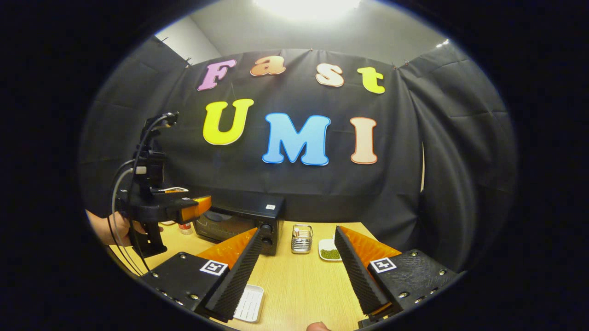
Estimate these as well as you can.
In camera coordinates, the point at (416,207) has a depth of 675 millimeters.
The distance from the camera to the point at (303,104) is 755 millimeters.
Seen from the camera, the point at (293,212) lies at a depth of 762 millimeters.
Measured from the camera, the point at (324,199) is 754 millimeters away.
The depth of the point at (383,168) is 736 millimeters.
